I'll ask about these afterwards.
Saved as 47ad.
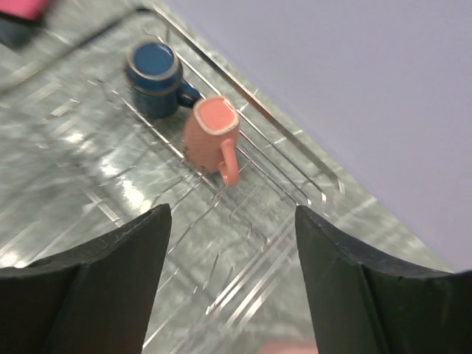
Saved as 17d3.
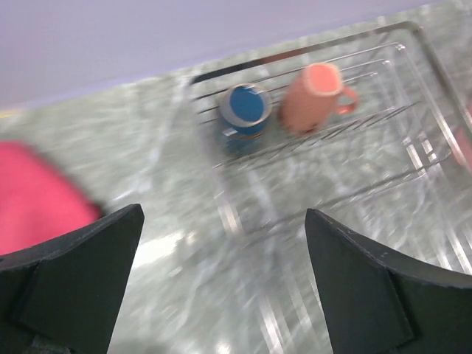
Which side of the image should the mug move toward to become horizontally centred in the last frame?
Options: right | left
left
